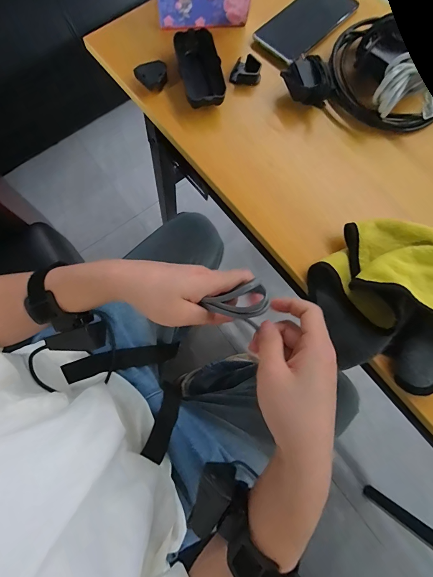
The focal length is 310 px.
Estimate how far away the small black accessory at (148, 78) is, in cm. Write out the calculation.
Edge pixels: (134, 75), (167, 75)
Actual size: about 4.4 cm
Size in the image = 167 - 134 = 33 px
Depth = focal length * actual size / size in the image = 310 * 4.4 / 33 = 41.3 cm
